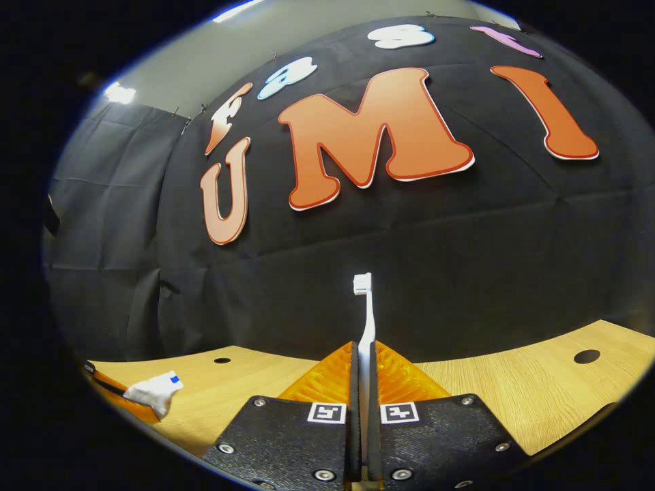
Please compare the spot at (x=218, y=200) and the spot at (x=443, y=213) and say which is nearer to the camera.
the spot at (x=443, y=213)
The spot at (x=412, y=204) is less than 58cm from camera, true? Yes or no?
yes
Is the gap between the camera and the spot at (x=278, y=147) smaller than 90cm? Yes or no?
yes
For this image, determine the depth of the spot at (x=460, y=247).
about 29.4cm
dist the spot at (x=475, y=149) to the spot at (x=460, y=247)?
about 18.7cm
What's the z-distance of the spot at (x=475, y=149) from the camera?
about 25.7cm
